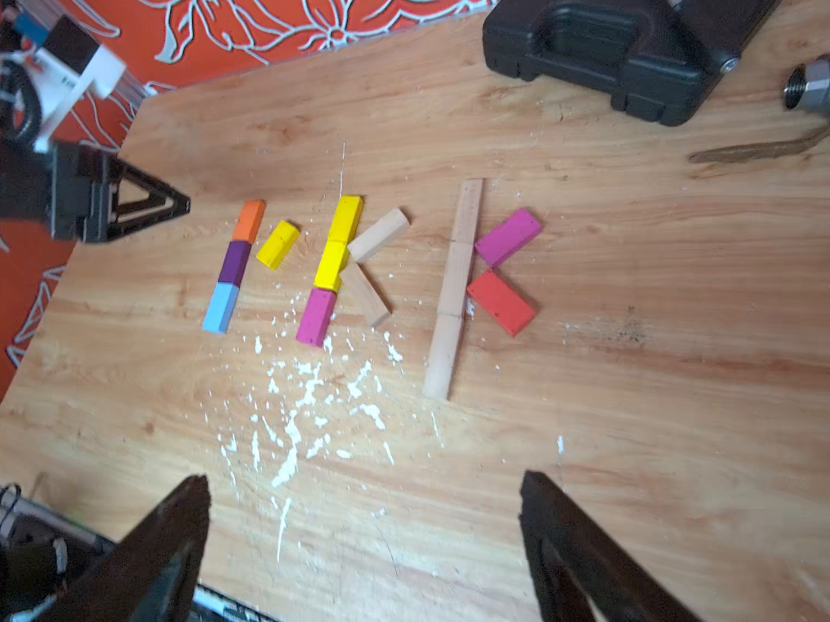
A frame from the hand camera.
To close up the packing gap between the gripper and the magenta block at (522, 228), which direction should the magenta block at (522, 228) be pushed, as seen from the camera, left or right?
left

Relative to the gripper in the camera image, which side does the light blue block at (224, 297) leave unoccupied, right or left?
right

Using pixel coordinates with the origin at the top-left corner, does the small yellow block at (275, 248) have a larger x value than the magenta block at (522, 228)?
no

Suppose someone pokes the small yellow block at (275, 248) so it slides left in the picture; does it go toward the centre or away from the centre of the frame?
away from the centre

